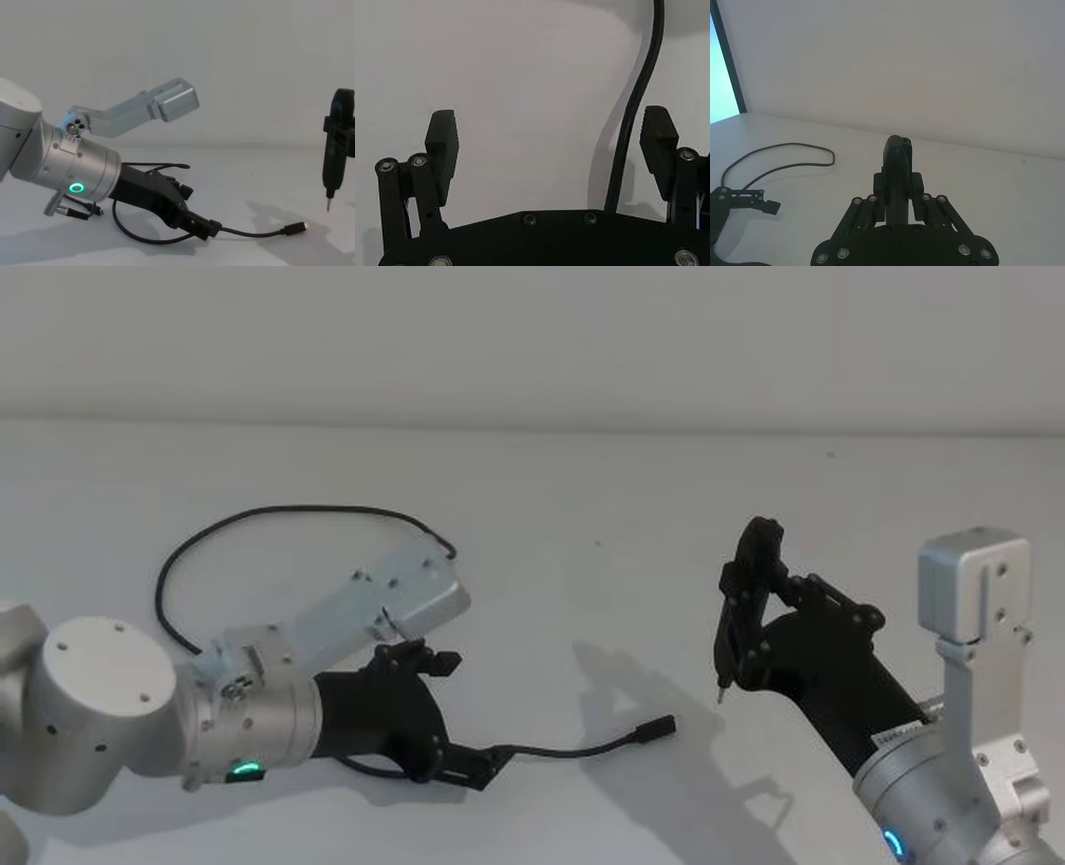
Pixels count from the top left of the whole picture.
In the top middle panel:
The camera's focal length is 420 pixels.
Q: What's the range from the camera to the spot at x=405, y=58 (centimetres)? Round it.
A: It's roughly 28 centimetres from the lens.
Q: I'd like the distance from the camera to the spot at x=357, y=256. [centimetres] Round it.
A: Roughly 23 centimetres from the viewpoint.
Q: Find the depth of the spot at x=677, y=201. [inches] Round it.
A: Depth: 6 inches.
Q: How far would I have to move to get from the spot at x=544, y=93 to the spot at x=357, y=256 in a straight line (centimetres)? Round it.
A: roughly 14 centimetres
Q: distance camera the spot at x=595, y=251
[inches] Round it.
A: Approximately 4 inches.
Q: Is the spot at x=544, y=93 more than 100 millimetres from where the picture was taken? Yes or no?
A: yes
